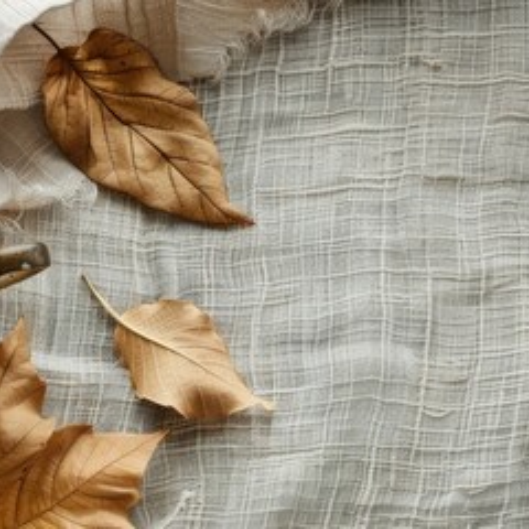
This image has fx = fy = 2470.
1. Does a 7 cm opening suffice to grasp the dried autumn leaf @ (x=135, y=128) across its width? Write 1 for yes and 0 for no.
1
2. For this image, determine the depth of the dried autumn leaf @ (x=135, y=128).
Close to 40.5 in.
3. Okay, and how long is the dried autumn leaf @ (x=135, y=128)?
4.6 in.
